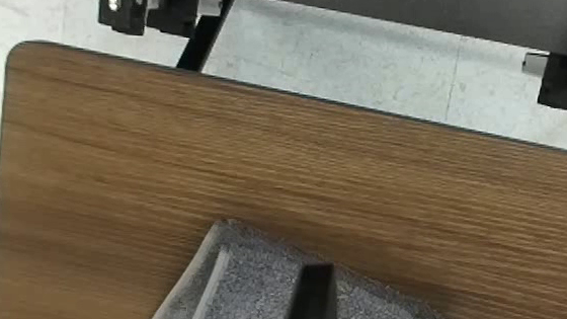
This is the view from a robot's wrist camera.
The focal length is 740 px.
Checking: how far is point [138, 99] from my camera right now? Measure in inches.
19.6 inches.
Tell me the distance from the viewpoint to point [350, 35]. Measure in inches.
45.7 inches.
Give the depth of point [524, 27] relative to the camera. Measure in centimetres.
41.9 centimetres.
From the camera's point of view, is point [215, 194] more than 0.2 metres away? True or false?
True.
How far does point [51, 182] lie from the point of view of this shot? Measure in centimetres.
52.1 centimetres.
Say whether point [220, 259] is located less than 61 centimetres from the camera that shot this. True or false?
True.
